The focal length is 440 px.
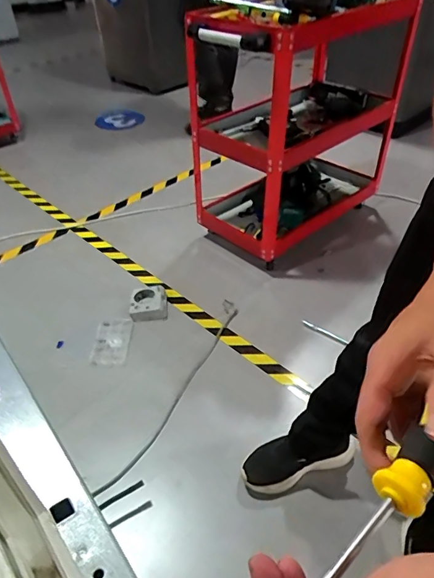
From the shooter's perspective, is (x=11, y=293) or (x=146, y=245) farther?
(x=146, y=245)

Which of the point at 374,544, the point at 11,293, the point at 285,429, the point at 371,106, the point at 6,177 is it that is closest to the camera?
the point at 374,544

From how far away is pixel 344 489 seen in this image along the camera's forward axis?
3.108ft

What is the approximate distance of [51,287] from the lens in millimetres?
1446

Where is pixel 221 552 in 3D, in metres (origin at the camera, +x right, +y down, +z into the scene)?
(0.009, 0.519, 0.851)

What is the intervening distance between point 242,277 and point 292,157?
41.8 cm

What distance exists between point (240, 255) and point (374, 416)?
53.60 inches

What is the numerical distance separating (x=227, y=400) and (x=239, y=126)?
903 millimetres

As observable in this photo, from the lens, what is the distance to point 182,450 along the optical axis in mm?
1016

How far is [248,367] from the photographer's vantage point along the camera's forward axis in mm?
1181

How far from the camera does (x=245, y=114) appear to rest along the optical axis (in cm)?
154.3

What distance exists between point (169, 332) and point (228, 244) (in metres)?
0.48

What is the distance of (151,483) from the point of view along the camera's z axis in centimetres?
95.4

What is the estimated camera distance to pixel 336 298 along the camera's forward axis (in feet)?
4.67

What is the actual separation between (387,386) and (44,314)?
1323mm

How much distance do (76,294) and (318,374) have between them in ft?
2.71

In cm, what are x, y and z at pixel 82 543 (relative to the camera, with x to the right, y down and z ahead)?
(-6.6, 12.5, 21.1)

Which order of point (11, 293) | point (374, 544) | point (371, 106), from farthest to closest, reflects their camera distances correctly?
point (371, 106) > point (11, 293) > point (374, 544)

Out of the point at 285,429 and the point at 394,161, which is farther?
the point at 394,161

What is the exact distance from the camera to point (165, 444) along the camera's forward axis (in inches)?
40.15

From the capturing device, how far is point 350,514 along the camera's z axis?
36.51 inches

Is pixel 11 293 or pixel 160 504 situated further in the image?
pixel 11 293

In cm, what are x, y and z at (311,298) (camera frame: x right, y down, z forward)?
(30.6, 3.2, 142.2)
